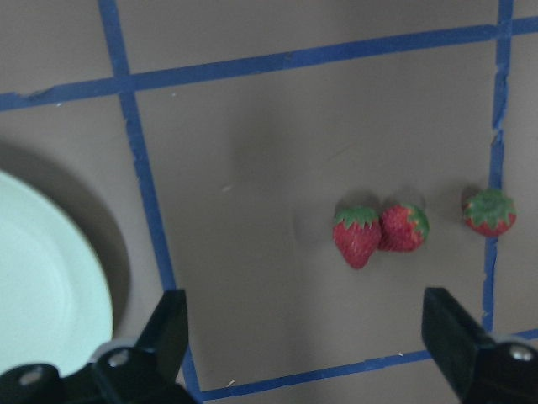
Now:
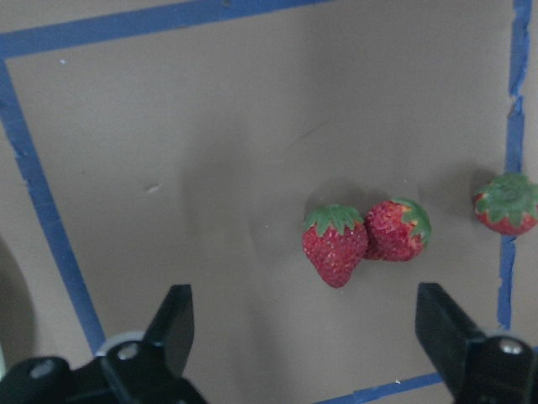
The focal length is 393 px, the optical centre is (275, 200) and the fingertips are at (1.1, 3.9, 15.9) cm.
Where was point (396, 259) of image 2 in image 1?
[402, 250]
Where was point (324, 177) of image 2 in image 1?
[350, 185]
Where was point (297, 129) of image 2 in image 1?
[332, 149]
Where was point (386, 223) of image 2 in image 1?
[395, 222]
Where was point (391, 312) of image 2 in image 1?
[397, 294]
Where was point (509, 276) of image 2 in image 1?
[492, 272]
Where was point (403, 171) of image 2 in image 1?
[410, 183]
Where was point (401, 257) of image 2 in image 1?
[405, 248]
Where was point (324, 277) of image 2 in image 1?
[347, 260]
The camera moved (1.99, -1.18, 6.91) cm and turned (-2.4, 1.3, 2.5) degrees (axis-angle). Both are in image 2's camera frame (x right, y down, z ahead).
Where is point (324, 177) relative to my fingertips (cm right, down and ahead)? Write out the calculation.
Same point in image 1: (350, 185)
Lens distortion: small
Corrected for the turn = (350, 185) rotated by (2.4, -1.3, -2.5) degrees = (340, 166)
Shift in x = 340 - 324 = 16 px
Pixels from centre = 340 - 275 = 65 px
Depth = (focal length * move right - pixels from centre * move ahead) / shift = (393 * 1.99 - 65 * 6.91) / 16 = (782.07 - 449.15) / 16 = 332.92 / 16 = 20.8 cm
Right of the camera = (x - centre x) * depth / focal length = (324 - 275) * 20.8 / 393 = 2.6 cm
Down from the camera = (y - centre y) * depth / focal length = (177 - 200) * 20.8 / 393 = -1.2 cm
From the fingertips = (right, down, depth) - fingertips = (2.6, -1.2, 20.8) - (1.1, 3.9, 15.9) = (1.5, -5.1, 4.9) cm
If I closed now, would that point be between the fingertips? no
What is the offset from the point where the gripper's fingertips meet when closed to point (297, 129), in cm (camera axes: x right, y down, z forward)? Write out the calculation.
Same point in image 1: (332, 149)
Lens distortion: small
Corrected for the turn = (332, 149) rotated by (2.4, -1.3, -2.5) degrees = (321, 130)
Shift in x = 321 - 297 = 24 px
Pixels from centre = 321 - 275 = 46 px
Depth = (focal length * move right - pixels from centre * move ahead) / shift = (393 * 1.99 - 46 * 6.91) / 24 = (782.07 - 317.86) / 24 = 464.21 / 24 = 19.3 cm
Right of the camera = (x - centre x) * depth / focal length = (297 - 275) * 19.3 / 393 = 1.1 cm
Down from the camera = (y - centre y) * depth / focal length = (129 - 200) * 19.3 / 393 = -3.5 cm
From the fingertips = (right, down, depth) - fingertips = (1.1, -3.5, 19.3) - (1.1, 3.9, 15.9) = (0.0, -7.4, 3.4) cm
If I closed now, would that point be between the fingertips? no
